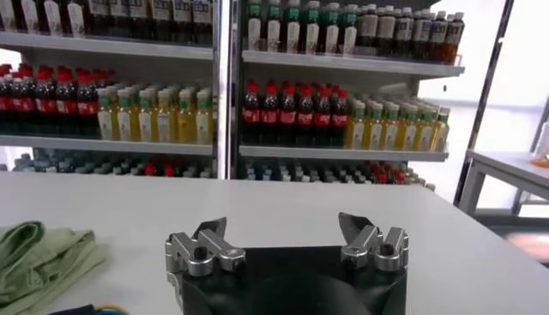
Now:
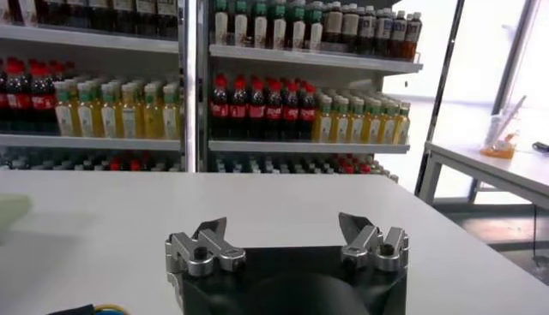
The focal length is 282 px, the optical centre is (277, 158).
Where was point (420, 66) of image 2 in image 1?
[461, 69]
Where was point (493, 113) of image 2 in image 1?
[543, 120]
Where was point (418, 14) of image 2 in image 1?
[460, 15]
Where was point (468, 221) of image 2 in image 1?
[513, 235]
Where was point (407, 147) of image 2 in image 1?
[446, 155]
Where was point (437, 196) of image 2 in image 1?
[478, 207]
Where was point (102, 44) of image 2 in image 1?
[141, 52]
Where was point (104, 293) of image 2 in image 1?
[140, 303]
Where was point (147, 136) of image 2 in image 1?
[181, 141]
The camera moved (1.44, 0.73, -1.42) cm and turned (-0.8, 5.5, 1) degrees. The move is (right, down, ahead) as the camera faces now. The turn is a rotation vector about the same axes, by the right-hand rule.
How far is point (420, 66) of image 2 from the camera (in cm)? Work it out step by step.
Same point in image 1: (461, 69)
Lens distortion: small
Without the rotation = (461, 69) rotated by (0.8, -5.5, -1) degrees = (424, 67)
Disparity in x = 424 - 420 = 4 px, too small to triangulate
Depth: about 120.6 cm
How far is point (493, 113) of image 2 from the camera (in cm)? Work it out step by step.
Same point in image 1: (543, 120)
Lens distortion: small
Without the rotation = (543, 120) rotated by (0.8, -5.5, -1) degrees = (496, 115)
Disparity in x = 496 - 493 = 3 px, too small to triangulate
Depth: about 199.3 cm
